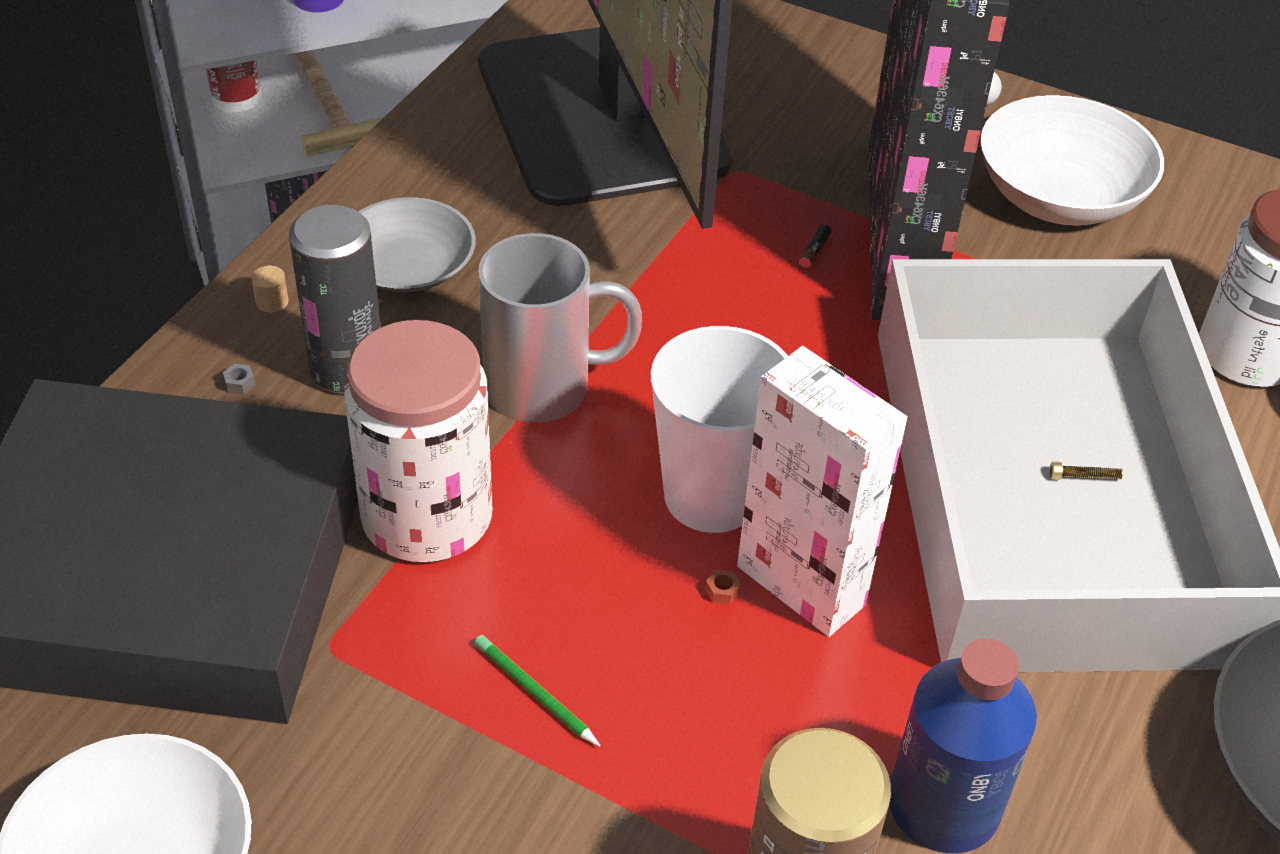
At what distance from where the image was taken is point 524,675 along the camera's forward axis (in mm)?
1031

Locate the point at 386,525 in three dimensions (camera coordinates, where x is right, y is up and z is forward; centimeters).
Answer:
(-16.0, -6.2, 107.0)

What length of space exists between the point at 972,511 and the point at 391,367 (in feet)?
1.32

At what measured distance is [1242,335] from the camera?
3.942 ft

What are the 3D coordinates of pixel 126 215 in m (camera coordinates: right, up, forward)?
(-0.784, 0.323, 2.592)

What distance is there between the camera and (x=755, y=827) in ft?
2.90

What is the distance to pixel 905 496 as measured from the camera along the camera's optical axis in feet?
3.77

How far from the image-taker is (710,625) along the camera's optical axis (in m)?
1.07

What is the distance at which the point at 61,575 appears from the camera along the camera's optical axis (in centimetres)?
101.0

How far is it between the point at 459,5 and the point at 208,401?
1.06 m

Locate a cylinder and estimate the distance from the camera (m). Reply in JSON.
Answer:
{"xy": [270, 288], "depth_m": 1.233}

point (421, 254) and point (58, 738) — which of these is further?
point (421, 254)

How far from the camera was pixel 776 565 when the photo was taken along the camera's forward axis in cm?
106.8

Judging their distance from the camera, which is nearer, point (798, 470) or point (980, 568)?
point (798, 470)

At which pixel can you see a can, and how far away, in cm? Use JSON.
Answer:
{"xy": [334, 288], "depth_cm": 111.8}

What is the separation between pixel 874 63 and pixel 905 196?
0.35 metres

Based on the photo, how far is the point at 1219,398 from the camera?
3.669ft

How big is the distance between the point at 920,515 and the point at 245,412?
1.463 ft

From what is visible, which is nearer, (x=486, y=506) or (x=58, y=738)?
(x=58, y=738)
